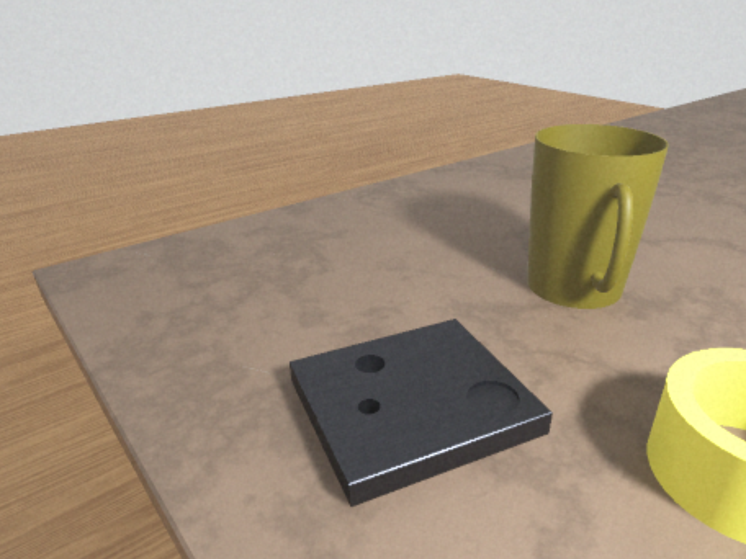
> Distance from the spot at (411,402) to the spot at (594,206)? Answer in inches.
7.9
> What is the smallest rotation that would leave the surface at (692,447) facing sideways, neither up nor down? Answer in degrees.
0
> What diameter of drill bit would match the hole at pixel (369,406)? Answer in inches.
0.5
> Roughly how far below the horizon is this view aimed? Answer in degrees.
28
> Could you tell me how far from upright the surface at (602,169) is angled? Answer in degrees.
2
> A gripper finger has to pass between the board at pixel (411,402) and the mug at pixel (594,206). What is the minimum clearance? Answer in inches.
3.8
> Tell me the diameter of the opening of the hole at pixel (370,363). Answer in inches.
0.8
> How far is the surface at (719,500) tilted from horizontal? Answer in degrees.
90
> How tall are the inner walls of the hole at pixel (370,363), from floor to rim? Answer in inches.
0.3
